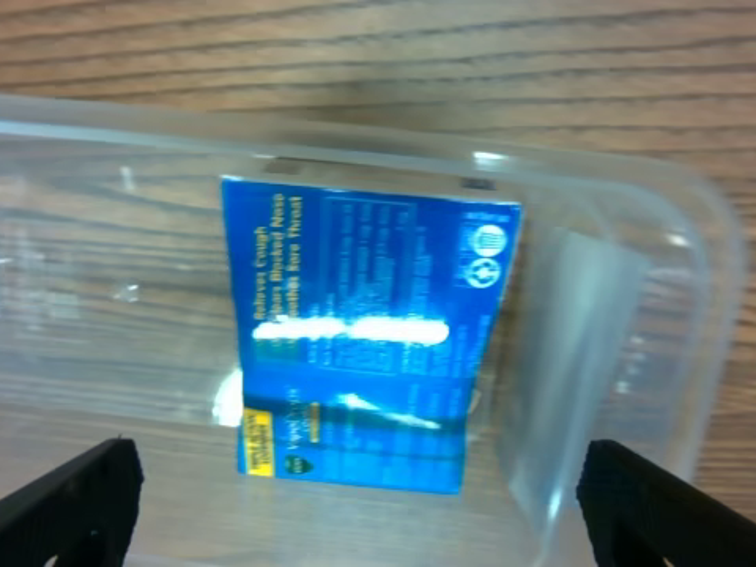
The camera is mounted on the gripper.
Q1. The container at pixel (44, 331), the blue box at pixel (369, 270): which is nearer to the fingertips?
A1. the blue box

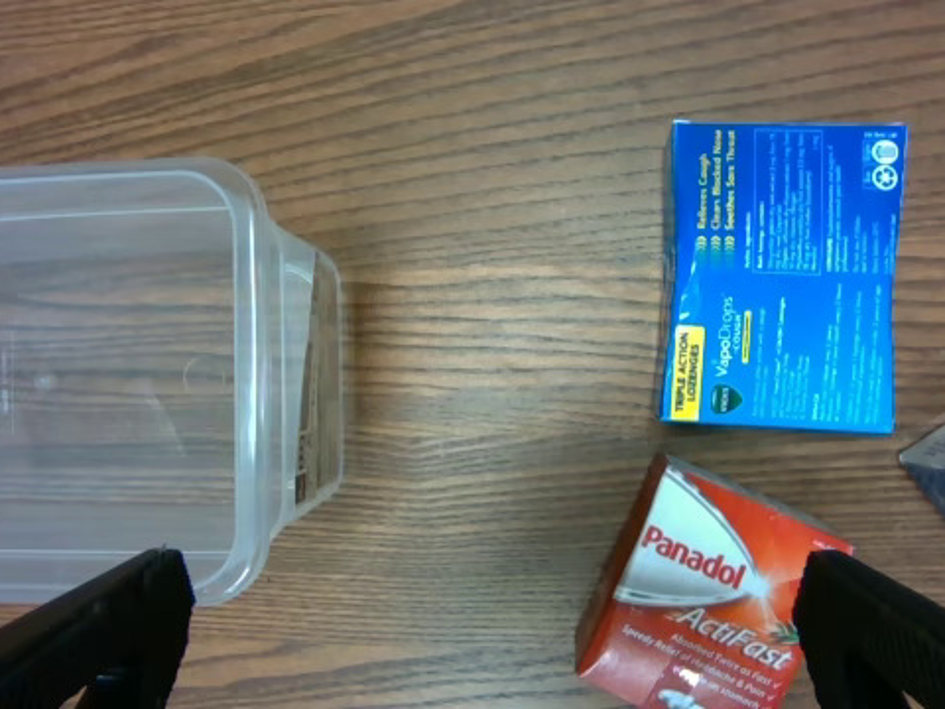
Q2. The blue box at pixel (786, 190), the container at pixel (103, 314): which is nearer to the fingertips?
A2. the blue box

